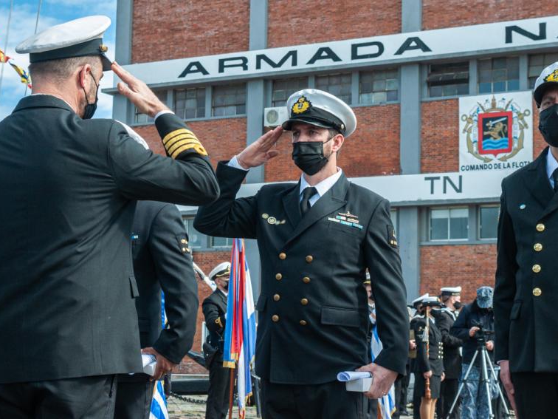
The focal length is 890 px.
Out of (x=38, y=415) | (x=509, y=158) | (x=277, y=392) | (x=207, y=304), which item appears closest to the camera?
(x=38, y=415)

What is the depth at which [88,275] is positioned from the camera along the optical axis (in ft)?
10.4

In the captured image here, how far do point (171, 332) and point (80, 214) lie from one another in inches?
66.0

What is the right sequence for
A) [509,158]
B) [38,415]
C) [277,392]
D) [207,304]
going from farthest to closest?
[509,158]
[207,304]
[277,392]
[38,415]

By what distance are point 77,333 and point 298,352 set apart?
64.2 inches

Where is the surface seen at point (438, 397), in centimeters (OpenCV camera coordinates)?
(264, 313, 1491)

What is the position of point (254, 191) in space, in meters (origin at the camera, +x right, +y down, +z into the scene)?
(-0.81, -0.58, 29.15)

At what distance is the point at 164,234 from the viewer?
202 inches

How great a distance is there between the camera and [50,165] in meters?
3.19

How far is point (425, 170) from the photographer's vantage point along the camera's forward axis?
27.7 metres

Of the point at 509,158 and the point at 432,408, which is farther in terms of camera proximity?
the point at 509,158

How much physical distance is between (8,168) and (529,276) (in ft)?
8.09

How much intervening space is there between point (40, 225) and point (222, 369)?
10238 millimetres

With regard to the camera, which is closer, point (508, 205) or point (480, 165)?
point (508, 205)

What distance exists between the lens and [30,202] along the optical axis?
3.17 meters

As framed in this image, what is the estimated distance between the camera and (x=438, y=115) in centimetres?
2771

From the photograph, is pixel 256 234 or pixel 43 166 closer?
pixel 43 166

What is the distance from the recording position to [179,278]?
5.00 m

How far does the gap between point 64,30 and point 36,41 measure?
0.38 feet

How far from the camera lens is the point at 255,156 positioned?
15.9 ft

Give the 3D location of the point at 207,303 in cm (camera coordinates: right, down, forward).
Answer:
(-109, 142, 1351)

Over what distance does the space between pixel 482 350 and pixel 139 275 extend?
9672mm

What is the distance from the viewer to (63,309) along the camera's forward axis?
10.2ft
